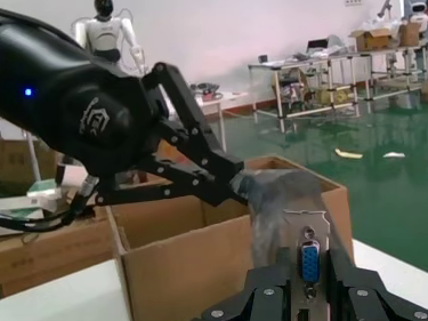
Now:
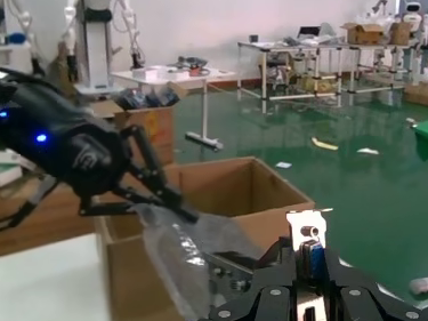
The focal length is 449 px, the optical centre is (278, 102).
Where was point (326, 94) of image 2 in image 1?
[344, 105]
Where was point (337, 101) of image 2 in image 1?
[355, 110]
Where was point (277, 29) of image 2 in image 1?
[285, 46]
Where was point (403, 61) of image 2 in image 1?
[416, 62]
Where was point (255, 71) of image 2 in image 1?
[268, 92]
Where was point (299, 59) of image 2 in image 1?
[311, 75]
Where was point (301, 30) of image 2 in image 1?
[310, 44]
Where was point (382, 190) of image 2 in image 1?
[415, 192]
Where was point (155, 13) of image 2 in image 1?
[163, 47]
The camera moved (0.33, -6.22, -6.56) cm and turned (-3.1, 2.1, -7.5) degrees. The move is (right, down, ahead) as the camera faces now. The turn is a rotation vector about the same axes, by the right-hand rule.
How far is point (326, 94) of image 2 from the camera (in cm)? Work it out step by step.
In image 1: (344, 105)
Lens distortion: small
Without the rotation = (344, 105) rotated by (3.1, -2.1, 7.5) degrees = (328, 88)
Parallax in y = 88 - 94 = -6 px, too small to triangulate
Depth ≈ 497.6 cm
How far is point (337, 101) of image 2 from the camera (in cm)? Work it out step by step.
In image 1: (355, 110)
Lens distortion: small
Without the rotation = (355, 110) rotated by (3.1, -2.1, 7.5) degrees = (338, 95)
Parallax in y = 95 - 101 = -6 px, too small to triangulate
Depth ≈ 520.9 cm
